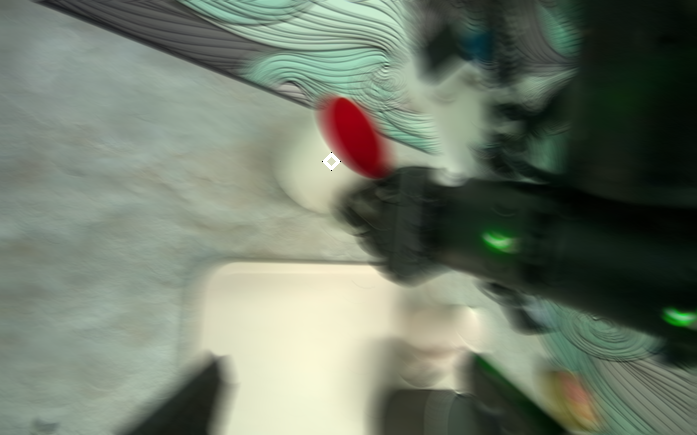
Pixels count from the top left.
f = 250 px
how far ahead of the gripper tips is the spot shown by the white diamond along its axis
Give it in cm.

Approximately 14.6 centimetres.

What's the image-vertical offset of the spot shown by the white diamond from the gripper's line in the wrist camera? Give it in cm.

Up by 3.9 centimetres.

